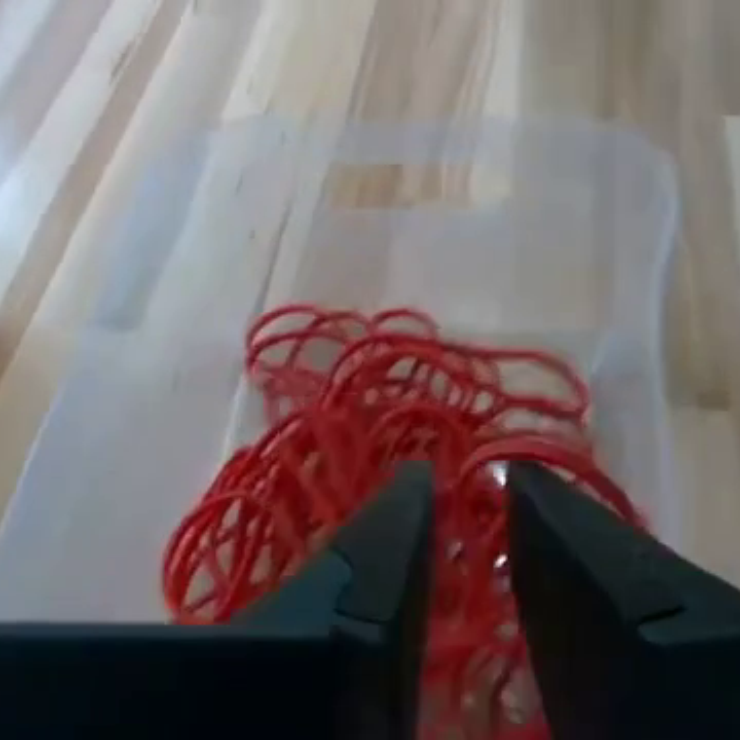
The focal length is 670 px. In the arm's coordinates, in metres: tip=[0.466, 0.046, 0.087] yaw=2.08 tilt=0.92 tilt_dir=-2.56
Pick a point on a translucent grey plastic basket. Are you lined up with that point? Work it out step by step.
Translucent grey plastic basket: at (519, 243)
Where the gripper would land if lowered straight down: (483, 599)
Error right in the picture ≈ 0.021 m
Error up in the picture ≈ 0.138 m
Picture right, in the arm's axes = (cos(yaw), sin(yaw)) = (cos(2.08), sin(2.08)) = (-0.487, 0.873)
Picture up, in the arm's axes = (-sin(yaw), cos(yaw)) = (-0.873, -0.487)
Move = error right × picture right + error up × picture up = 0.021 × (-0.487, 0.873) + 0.138 × (-0.873, -0.487) = (-0.131, -0.049) m
New position = tip + move = (0.466, 0.046) + (-0.131, -0.049) = (0.335, -0.003) m
Length of the move = √((-0.131)² + (-0.049)²) = 0.140 m
Lined up (within 0.02 m)? 0.140 ≥ 0.02, so no
